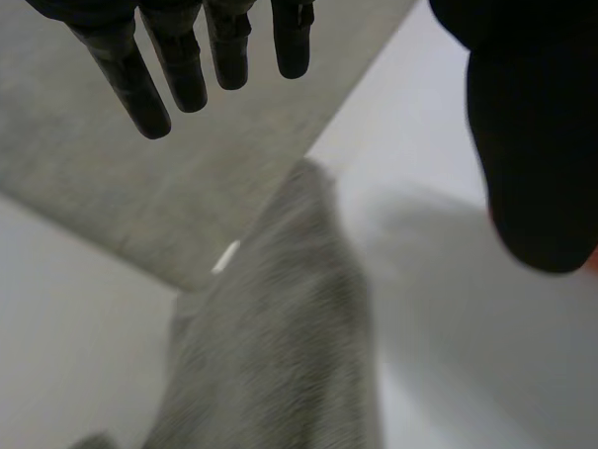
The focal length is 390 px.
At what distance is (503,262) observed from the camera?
16.5 cm

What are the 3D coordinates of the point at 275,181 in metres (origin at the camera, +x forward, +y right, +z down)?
(0.550, -0.033, -0.061)

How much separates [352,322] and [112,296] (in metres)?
0.334

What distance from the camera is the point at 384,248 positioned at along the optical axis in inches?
9.72

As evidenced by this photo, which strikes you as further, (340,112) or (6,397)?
(340,112)

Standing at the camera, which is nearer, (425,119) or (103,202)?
(425,119)

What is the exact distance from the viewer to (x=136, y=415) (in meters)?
0.317

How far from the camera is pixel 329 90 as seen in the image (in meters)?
0.529

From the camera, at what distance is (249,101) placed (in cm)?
51.1

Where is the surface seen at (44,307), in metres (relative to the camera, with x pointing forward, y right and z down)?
(0.372, -0.243, 0.079)

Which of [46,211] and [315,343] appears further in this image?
[46,211]

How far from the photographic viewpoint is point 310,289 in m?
0.242

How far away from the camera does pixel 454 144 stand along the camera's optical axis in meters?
0.247

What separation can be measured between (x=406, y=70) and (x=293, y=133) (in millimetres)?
185

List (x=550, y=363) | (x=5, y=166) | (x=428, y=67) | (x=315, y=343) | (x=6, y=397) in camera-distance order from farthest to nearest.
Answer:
(x=5, y=166)
(x=428, y=67)
(x=6, y=397)
(x=315, y=343)
(x=550, y=363)

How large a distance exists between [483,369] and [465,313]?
0.089 feet

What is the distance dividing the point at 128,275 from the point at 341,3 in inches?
17.64

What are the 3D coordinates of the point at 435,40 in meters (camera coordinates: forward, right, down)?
(0.380, 0.135, -0.183)

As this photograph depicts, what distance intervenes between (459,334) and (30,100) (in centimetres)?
52.3

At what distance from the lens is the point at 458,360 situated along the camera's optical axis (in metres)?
0.157

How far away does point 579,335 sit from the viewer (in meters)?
0.125

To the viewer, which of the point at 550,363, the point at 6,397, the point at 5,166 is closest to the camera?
the point at 550,363

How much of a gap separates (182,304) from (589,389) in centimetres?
35.0
